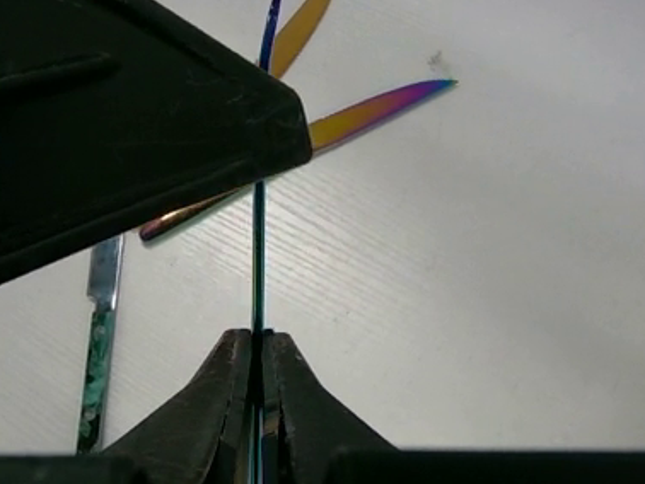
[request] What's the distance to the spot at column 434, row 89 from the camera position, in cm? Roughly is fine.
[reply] 43 centimetres from the camera.
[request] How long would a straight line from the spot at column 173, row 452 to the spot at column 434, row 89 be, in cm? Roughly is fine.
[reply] 38 centimetres or so.
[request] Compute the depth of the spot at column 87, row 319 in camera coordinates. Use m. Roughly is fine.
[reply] Roughly 0.37 metres from the viewpoint.
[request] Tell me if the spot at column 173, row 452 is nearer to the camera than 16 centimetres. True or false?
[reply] True.
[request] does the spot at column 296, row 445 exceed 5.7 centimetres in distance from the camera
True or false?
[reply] True.
